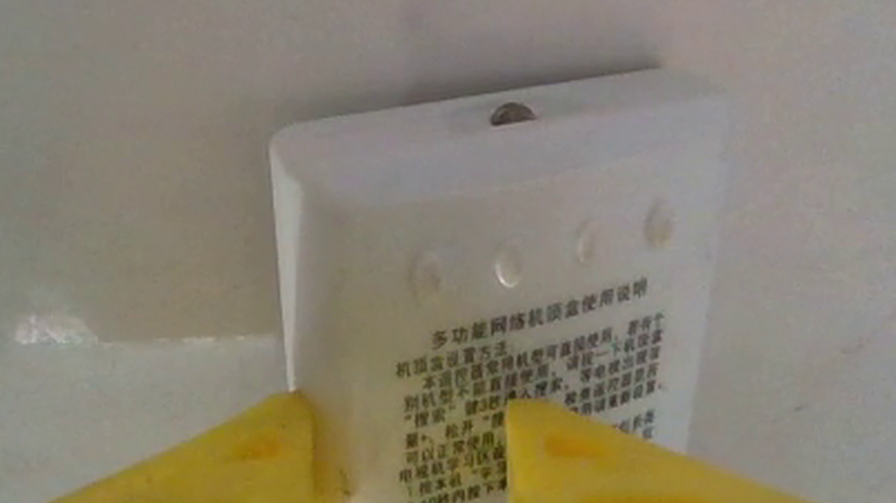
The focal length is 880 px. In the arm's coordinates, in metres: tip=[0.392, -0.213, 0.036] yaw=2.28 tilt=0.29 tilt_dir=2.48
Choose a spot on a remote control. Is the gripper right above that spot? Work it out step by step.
Remote control: pixel (503, 234)
Going straight down, the gripper lands at: (418, 446)
Offset right in the picture ~ 0.006 m
Offset up in the picture ~ 0.027 m
Picture right, in the arm's axes = (cos(yaw), sin(yaw)) = (cos(2.28), sin(2.28)) = (-0.651, 0.759)
Picture up, in the arm's axes = (-sin(yaw), cos(yaw)) = (-0.759, -0.651)
Move = offset right * picture right + offset up * picture up = 0.006 * (-0.651, 0.759) + 0.027 * (-0.759, -0.651) = (-0.024, -0.013) m
New position = tip + move = (0.392, -0.213) + (-0.024, -0.013) = (0.368, -0.226) m
Distance to move = sqrt((-0.024)**2 + (-0.013)**2) = 0.027 m
Lined up (within 0.02 m)? 0.027 >= 0.02, so no
